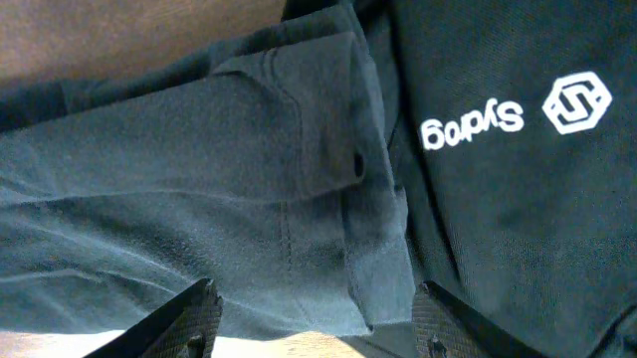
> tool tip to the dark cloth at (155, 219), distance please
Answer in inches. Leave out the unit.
3.7
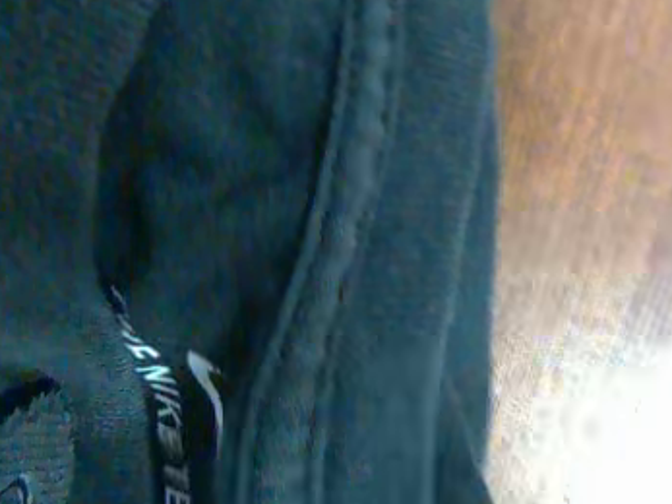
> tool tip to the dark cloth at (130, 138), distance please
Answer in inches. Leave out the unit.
2.3
